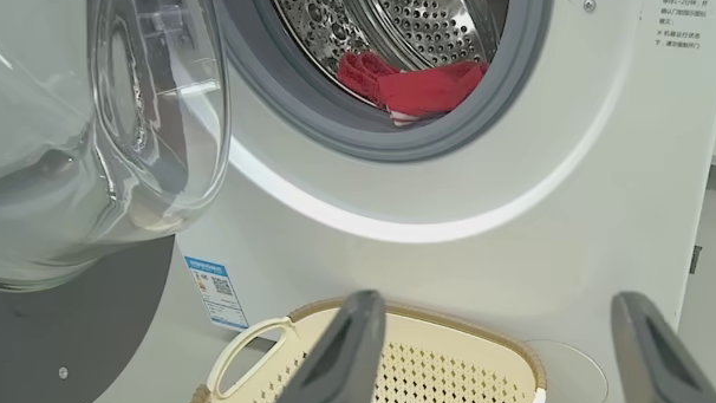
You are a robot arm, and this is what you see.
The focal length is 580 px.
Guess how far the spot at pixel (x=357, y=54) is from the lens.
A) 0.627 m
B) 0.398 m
A
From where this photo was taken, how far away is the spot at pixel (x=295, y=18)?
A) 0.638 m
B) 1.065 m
A
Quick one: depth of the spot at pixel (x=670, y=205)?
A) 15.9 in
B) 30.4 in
A
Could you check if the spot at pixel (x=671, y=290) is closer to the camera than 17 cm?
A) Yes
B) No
B
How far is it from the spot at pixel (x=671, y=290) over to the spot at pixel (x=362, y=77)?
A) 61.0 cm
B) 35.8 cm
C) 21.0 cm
B
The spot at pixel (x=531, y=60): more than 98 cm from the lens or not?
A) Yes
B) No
B
